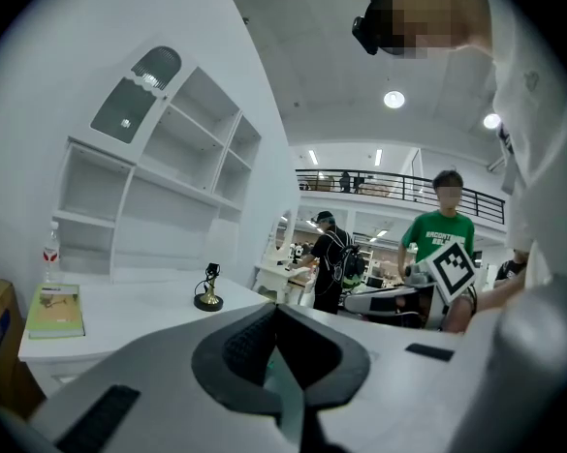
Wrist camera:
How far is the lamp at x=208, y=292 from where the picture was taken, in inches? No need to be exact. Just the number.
22

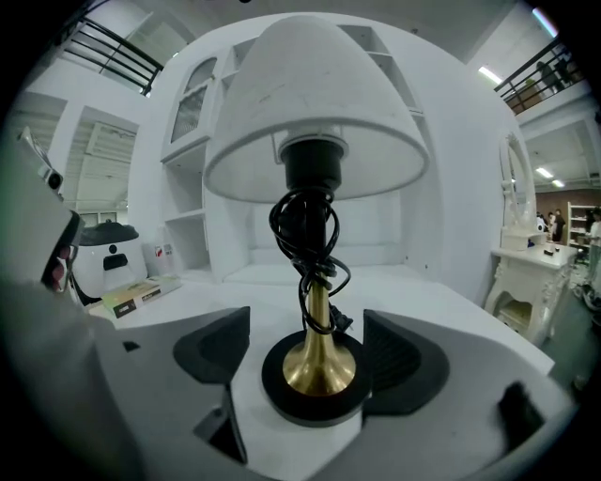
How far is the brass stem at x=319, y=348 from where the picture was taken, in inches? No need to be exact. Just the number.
5

